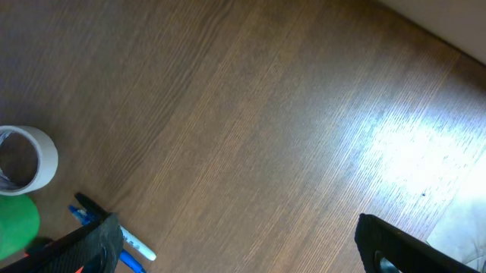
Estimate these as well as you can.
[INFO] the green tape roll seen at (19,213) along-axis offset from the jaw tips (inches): 6.7
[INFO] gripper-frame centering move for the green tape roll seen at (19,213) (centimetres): left by 28.7, down by 15.1
